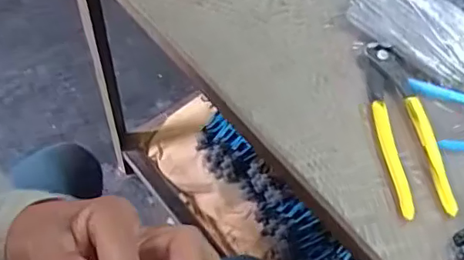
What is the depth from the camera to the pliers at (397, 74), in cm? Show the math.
Opposite edges: (391, 47), (447, 214)
Physical span parallel to the image plane: about 15.6 cm
Apparent span = sqrt((447 - 391)^2 + (214 - 47)^2) = 176 px
Focal length: about 530 px
Depth = focal length * physical span / apparent span = 530 * 15.6 / 176 = 47.0 cm
